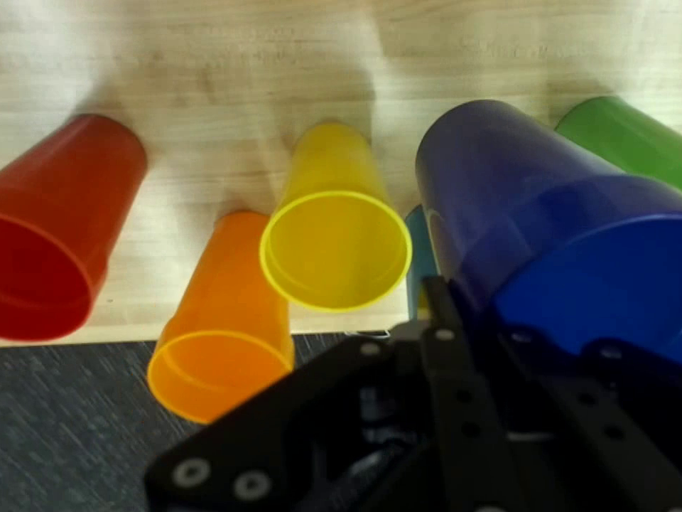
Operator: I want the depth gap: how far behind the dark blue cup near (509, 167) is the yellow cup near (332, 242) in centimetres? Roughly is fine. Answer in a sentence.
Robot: Measured from the camera, the yellow cup near (332, 242) sits behind the dark blue cup near (509, 167) by 19cm.
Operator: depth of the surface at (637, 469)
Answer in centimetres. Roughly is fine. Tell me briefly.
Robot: The camera is separated from the surface at (637, 469) by 7cm.
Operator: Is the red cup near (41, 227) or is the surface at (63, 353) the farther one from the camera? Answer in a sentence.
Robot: Given the red cup near (41, 227) and the surface at (63, 353), the farther one from the lens is the surface at (63, 353).
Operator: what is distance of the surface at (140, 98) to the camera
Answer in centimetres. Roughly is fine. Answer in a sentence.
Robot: In this image, the depth of the surface at (140, 98) is roughly 37cm.
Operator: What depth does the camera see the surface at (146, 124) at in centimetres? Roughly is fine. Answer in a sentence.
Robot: The surface at (146, 124) has a depth from the camera of 38cm.
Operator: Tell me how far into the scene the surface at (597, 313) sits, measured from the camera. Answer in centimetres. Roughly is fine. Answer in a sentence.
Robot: The z-distance from the camera to the surface at (597, 313) is 19cm.
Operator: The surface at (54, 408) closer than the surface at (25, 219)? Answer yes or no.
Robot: No
